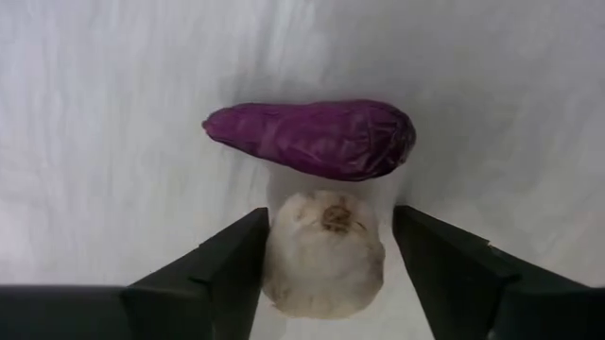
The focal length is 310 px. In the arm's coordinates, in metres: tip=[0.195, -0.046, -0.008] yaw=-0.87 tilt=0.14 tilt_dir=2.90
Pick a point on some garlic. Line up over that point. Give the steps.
Garlic: at (324, 249)
Where the gripper would land: (333, 227)
Gap right in the image ≈ -0.002 m
Gap up in the image ≈ 0.011 m (measured in the arm's xy plane; from this camera angle, the point appears below the landing spot)
Image right, in the arm's axes = (cos(yaw), sin(yaw)) = (cos(-0.87), sin(-0.87)) = (0.645, -0.764)
Image up, in the arm's axes = (-sin(yaw), cos(yaw)) = (0.764, 0.645)
Move = gap right * image right + gap up * image up = -0.002 * (0.645, -0.764) + 0.011 * (0.764, 0.645) = (0.007, 0.009) m
New position = tip + move = (0.195, -0.046) + (0.007, 0.009) = (0.202, -0.037) m
Distance to move = sqrt(0.007^2 + 0.009^2) = 0.011 m
Already lined up (within 0.02 m)? 0.011 < 0.02, so yes
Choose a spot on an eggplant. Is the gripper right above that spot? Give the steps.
Eggplant: at (312, 139)
Where the gripper would land: (333, 227)
Gap right in the image ≈ -0.006 m
Gap up in the image ≈ 0.038 m
Image right, in the arm's axes = (cos(yaw), sin(yaw)) = (cos(-0.87), sin(-0.87)) = (0.645, -0.764)
Image up, in the arm's axes = (-sin(yaw), cos(yaw)) = (0.764, 0.645)
Move = gap right * image right + gap up * image up = -0.006 * (0.645, -0.764) + 0.038 * (0.764, 0.645) = (0.025, 0.029) m
New position = tip + move = (0.195, -0.046) + (0.025, 0.029) = (0.220, -0.017) m
Distance to move = sqrt(0.025^2 + 0.029^2) = 0.038 m
Lined up (within 0.02 m)? 0.038 >= 0.02, so no
